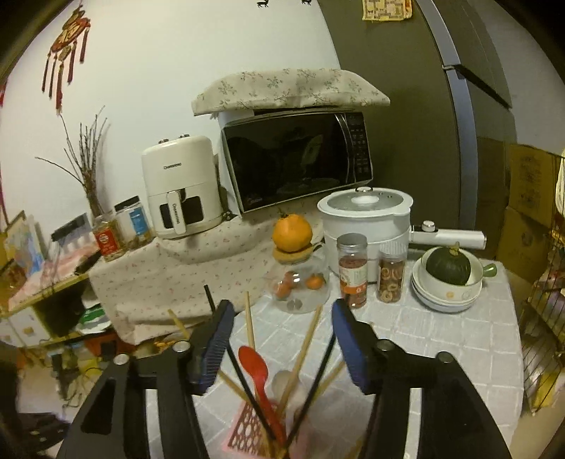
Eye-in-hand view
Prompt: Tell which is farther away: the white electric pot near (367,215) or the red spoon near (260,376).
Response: The white electric pot.

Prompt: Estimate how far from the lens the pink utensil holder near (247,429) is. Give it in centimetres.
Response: 18.1 centimetres.

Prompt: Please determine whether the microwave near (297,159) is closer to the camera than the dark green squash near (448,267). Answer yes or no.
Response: No.

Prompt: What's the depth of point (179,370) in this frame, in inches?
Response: 2.3 inches.

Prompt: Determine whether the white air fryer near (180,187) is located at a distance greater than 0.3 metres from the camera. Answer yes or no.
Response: Yes.

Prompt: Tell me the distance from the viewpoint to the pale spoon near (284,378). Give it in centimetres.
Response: 17.1 centimetres.

